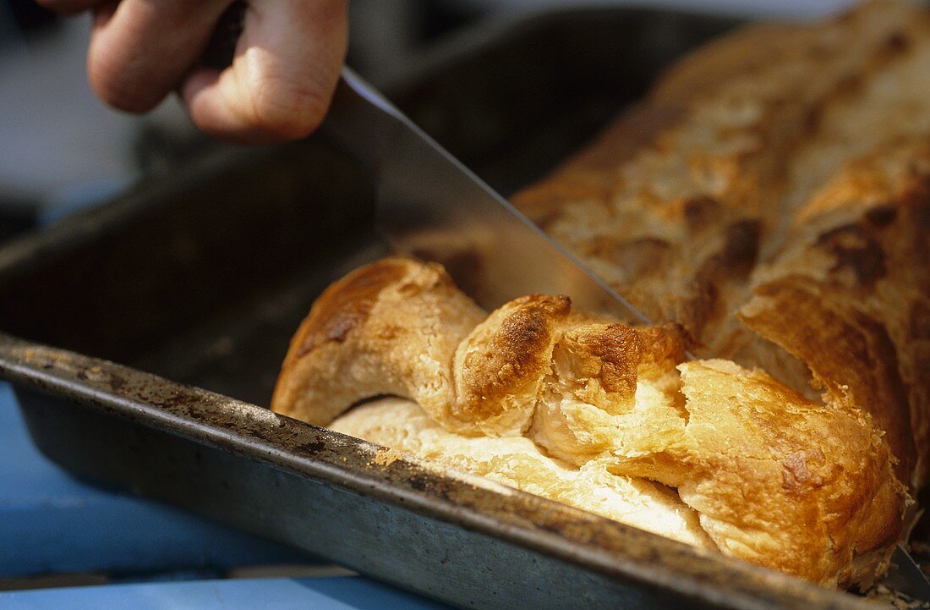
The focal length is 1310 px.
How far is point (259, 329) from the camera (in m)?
0.435
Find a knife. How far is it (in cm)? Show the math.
Pixel: (454, 211)
Opposite edges: (331, 110), (647, 322)
Span in pixels = √((647 - 331)² + (322 - 110)²) = 381 px
True span ≈ 9.5 cm
Depth = focal length × true span / span in pixels = 1310 × 9.5 / 381 = 32.7 cm
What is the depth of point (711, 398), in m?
0.282
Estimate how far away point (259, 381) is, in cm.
40.4
